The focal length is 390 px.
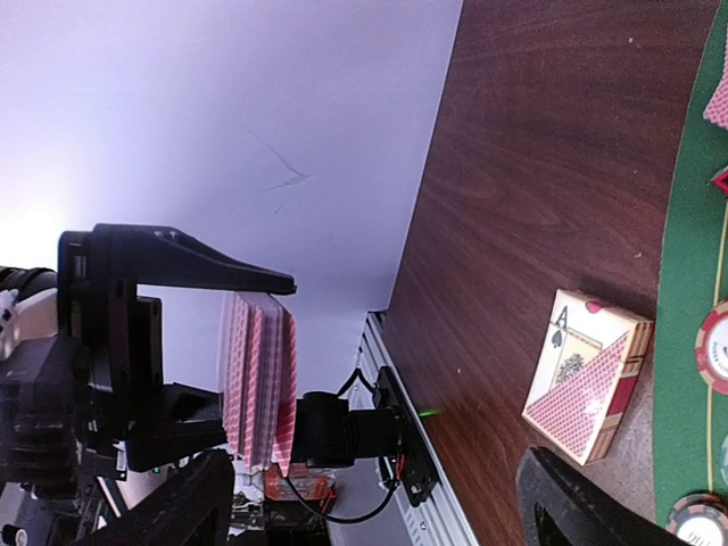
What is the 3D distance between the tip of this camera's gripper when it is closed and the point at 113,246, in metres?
0.126

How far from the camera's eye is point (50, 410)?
0.064 meters

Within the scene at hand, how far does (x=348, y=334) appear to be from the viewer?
0.653 m

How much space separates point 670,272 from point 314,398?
37.0 cm

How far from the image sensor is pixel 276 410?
0.400 feet

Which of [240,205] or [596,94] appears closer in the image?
[596,94]

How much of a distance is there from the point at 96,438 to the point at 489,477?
295mm

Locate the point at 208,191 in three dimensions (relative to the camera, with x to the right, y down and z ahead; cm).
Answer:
(-21.9, -10.7, 48.8)

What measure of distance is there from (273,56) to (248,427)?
45.2 centimetres

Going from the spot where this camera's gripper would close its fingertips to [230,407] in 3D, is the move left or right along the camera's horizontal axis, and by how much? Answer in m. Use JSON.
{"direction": "left", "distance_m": 0.054}

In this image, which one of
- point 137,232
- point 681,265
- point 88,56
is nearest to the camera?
point 137,232

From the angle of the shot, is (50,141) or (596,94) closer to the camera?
(596,94)

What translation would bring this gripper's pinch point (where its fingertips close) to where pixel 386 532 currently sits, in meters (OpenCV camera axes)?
(0.022, 0.322, 0.373)

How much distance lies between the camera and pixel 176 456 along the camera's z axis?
0.489ft

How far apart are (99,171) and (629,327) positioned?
595 mm

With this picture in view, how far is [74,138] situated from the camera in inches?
15.69

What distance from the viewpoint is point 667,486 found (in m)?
0.138

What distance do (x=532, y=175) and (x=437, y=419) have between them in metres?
0.267

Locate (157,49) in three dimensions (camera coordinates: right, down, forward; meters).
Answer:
(-0.269, -0.280, 0.383)

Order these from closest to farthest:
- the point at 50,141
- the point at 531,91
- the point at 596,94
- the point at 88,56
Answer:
the point at 596,94
the point at 531,91
the point at 88,56
the point at 50,141

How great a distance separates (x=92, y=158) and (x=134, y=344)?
1.381 ft

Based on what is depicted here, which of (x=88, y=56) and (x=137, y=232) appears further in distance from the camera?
(x=88, y=56)

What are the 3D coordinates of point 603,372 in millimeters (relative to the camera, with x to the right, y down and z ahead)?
(128, 56, 180)

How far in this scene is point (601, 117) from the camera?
210mm

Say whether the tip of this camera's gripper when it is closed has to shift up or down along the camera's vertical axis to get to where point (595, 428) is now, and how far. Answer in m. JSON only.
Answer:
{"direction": "down", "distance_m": 0.034}

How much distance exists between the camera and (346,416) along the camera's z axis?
435 millimetres

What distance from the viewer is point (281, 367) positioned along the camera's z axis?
0.122 meters
